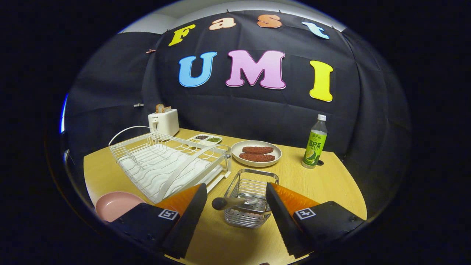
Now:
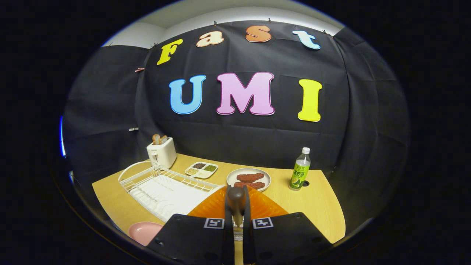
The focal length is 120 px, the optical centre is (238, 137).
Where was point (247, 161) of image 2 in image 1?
[254, 137]
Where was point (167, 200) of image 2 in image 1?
[157, 169]
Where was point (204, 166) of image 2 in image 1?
[207, 137]
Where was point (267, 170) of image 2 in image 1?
[277, 145]
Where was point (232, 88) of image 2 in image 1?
[243, 63]
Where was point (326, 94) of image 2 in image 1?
[337, 77]
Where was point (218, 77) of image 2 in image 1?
[229, 53]
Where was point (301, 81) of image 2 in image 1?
[312, 62]
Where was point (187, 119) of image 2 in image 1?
[194, 92]
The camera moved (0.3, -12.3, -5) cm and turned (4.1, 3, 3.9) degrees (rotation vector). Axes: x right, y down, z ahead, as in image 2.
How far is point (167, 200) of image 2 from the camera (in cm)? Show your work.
Match in image 1: (157, 169)
Lens distortion: too large to triangulate
Estimated depth: about 33.4 cm
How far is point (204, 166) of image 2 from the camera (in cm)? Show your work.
Match in image 1: (207, 137)
Lens distortion: too large to triangulate
Estimated depth: about 62.5 cm
